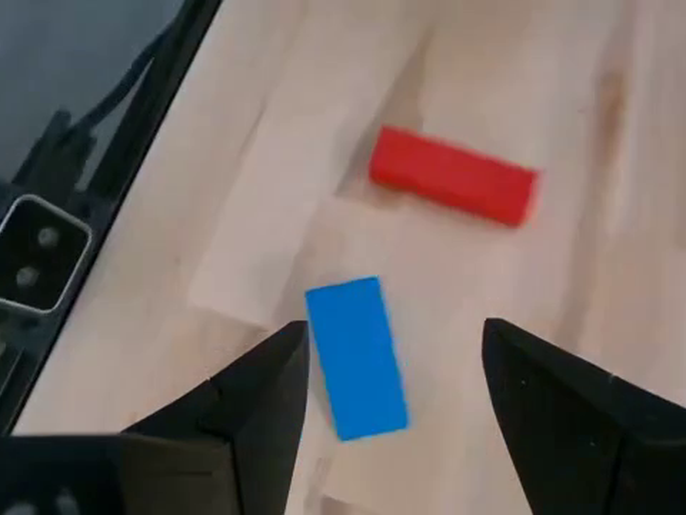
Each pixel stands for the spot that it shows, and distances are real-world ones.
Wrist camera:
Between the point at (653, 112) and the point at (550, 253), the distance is 3.7 in.
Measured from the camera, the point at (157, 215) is 9.1 in away.
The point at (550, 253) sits 8.2 in from the camera.
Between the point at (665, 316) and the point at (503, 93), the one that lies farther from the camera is the point at (503, 93).
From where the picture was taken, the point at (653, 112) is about 8.8 in away.
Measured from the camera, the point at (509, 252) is 8.3 in away.
